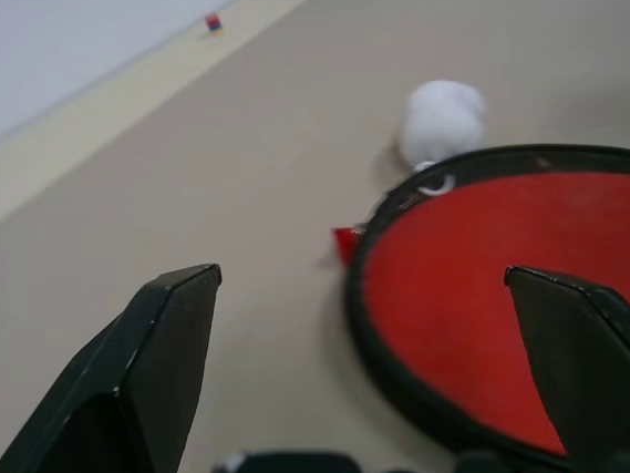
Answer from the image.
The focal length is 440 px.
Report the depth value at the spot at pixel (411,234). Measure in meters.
0.220 meters
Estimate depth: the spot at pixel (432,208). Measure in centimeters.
23.0 centimeters
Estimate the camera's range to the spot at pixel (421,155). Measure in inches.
10.4 inches
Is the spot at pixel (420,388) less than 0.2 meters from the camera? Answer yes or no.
yes
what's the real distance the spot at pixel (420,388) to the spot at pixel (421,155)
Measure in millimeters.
156 millimeters
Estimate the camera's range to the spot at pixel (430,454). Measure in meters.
0.148 meters
